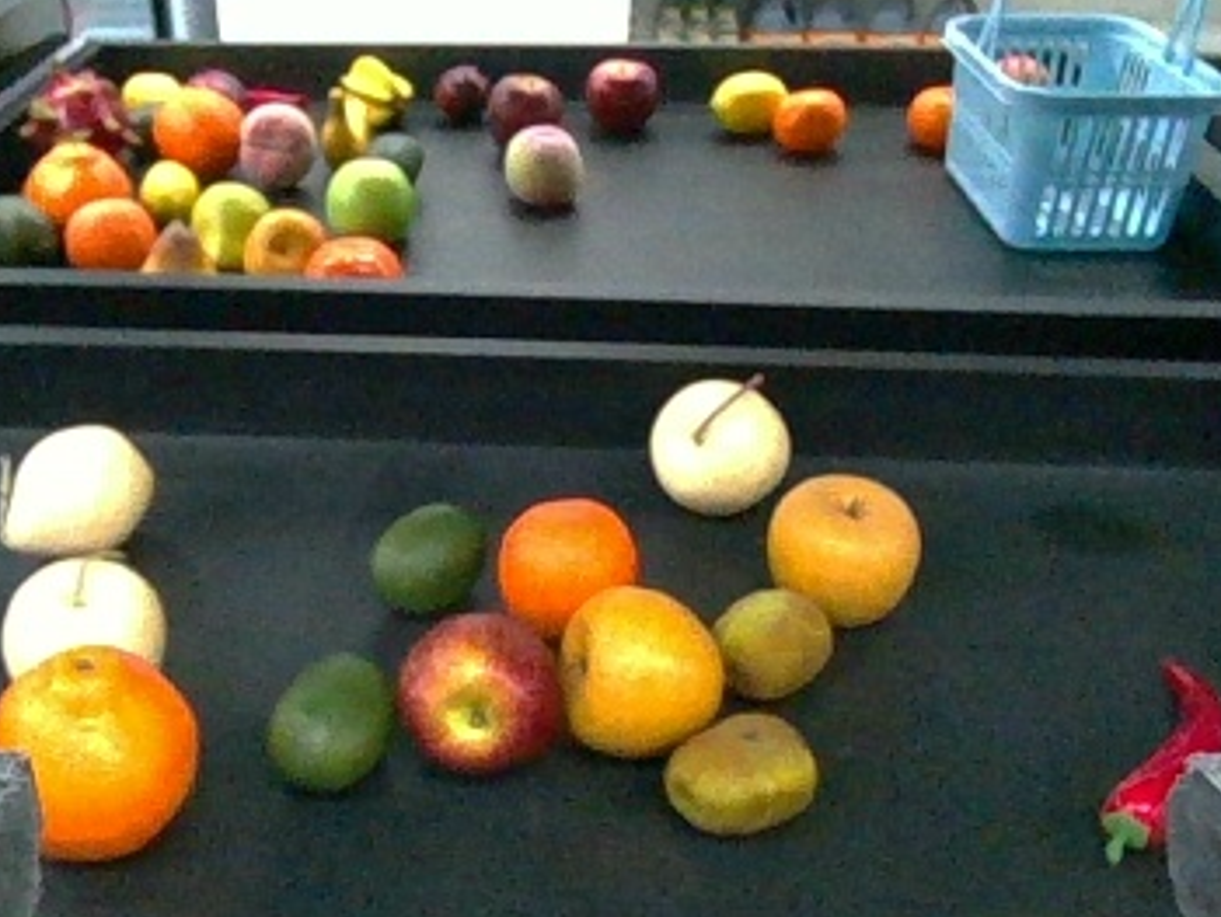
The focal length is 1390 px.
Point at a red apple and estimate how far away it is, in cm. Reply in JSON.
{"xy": [479, 692], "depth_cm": 69.0}
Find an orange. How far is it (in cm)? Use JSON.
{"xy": [566, 563], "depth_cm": 76.8}
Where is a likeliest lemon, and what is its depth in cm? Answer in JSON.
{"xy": [643, 667], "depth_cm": 68.6}
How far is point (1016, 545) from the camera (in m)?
0.878
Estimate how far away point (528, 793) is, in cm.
68.9
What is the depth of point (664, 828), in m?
0.672
